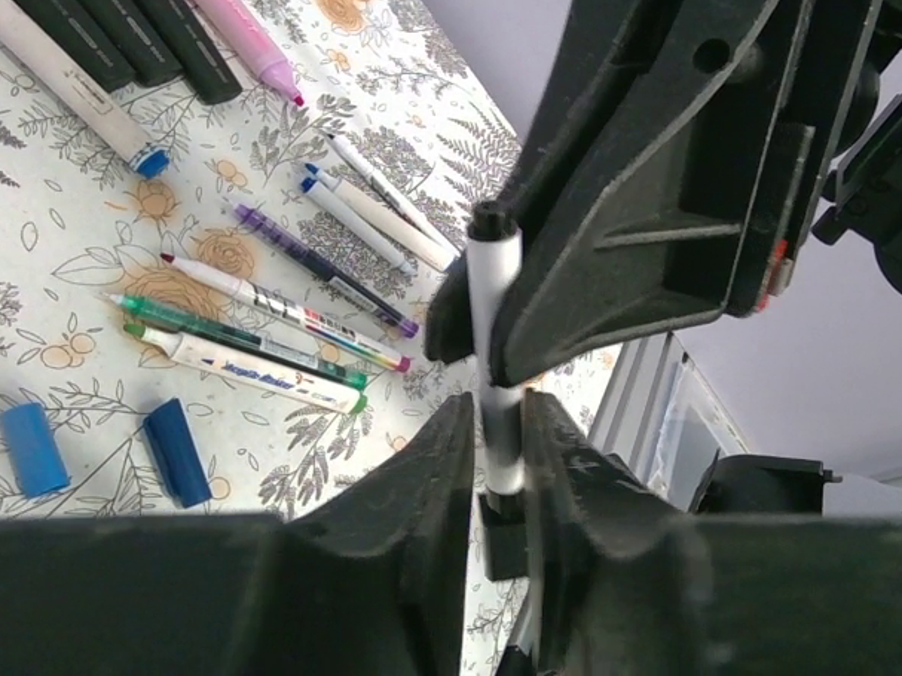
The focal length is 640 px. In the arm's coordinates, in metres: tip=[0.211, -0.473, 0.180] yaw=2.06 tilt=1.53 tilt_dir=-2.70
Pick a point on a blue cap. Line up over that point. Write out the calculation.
Blue cap: pixel (24, 424)
Where the gripper would land: (188, 553)
Offset right in the image ~ -0.068 m
Offset up in the image ~ 0.026 m
Image right, in the arm's axes = (cos(yaw), sin(yaw)) = (cos(2.06), sin(2.06)) = (-0.470, 0.883)
Image up, in the arm's axes = (-sin(yaw), cos(yaw)) = (-0.883, -0.470)
Move = offset right * image right + offset up * image up = -0.068 * (-0.470, 0.883) + 0.026 * (-0.883, -0.470) = (0.009, -0.072) m
Goal = tip + move = (0.211, -0.473) + (0.009, -0.072) = (0.220, -0.545) m
Length of the move = sqrt(0.009**2 + (-0.072)**2) = 0.073 m
Lined up before the move (within 0.02 m)? 0.073 >= 0.02, so no
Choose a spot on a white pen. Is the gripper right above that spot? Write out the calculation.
White pen: pixel (330, 204)
Where the gripper would land: (188, 553)
Offset right in the image ~ 0.016 m
Offset up in the image ~ 0.194 m
Image right, in the arm's axes = (cos(yaw), sin(yaw)) = (cos(2.06), sin(2.06)) = (-0.470, 0.883)
Image up, in the arm's axes = (-sin(yaw), cos(yaw)) = (-0.883, -0.470)
Move = offset right * image right + offset up * image up = 0.016 * (-0.470, 0.883) + 0.194 * (-0.883, -0.470) = (-0.179, -0.077) m
Goal = tip + move = (0.211, -0.473) + (-0.179, -0.077) = (0.032, -0.550) m
Length of the move = sqrt((-0.179)**2 + (-0.077)**2) = 0.195 m
Lined up (within 0.02 m)? 0.195 >= 0.02, so no
